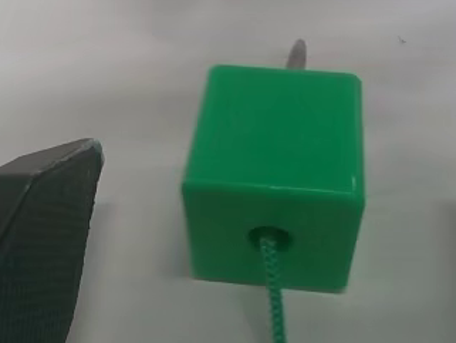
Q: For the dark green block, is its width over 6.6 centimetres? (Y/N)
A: N
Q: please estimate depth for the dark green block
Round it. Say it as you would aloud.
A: Nine centimetres
